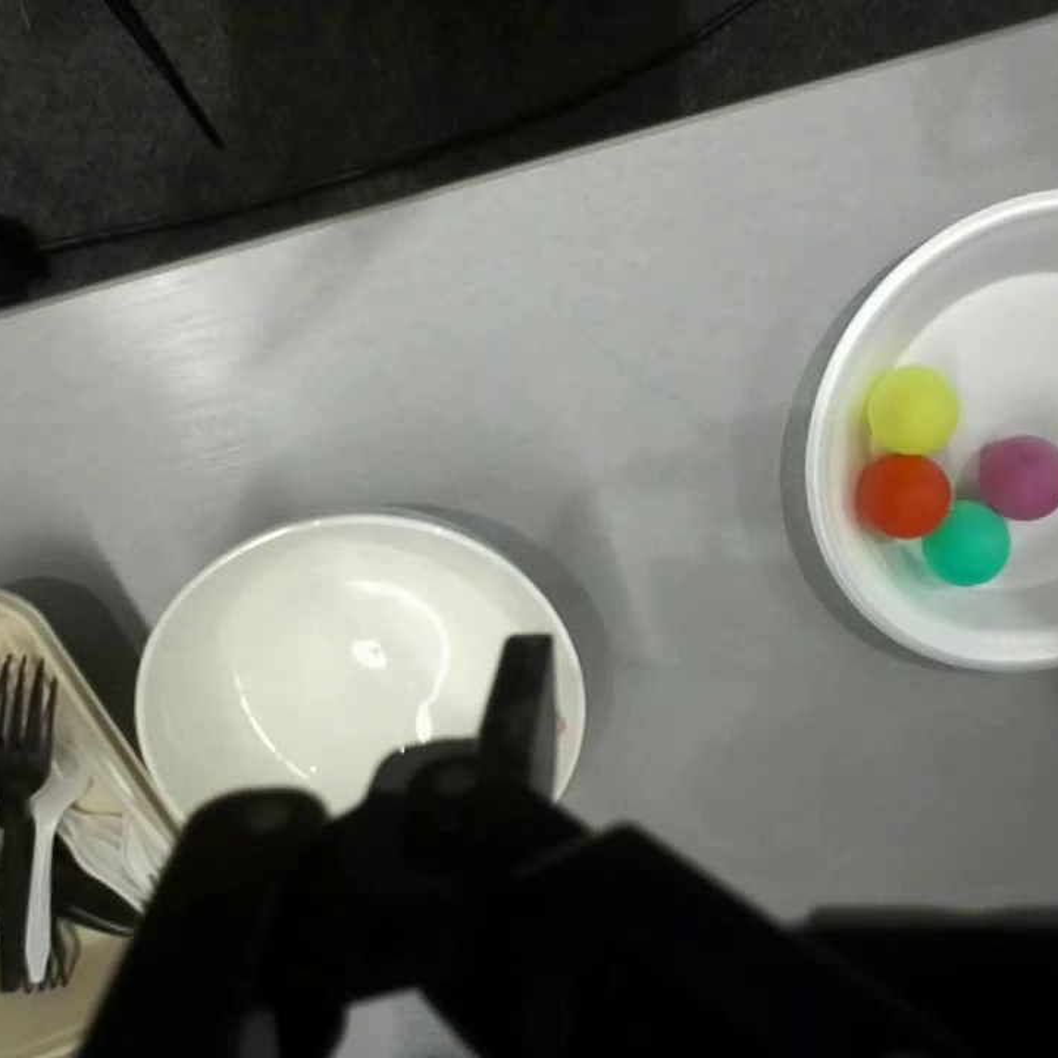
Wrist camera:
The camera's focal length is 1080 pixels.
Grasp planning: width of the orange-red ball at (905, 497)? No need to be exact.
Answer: approx. 4 cm
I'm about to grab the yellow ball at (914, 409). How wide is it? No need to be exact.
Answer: approx. 4 cm
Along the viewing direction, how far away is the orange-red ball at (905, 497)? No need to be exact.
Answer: approx. 46 cm
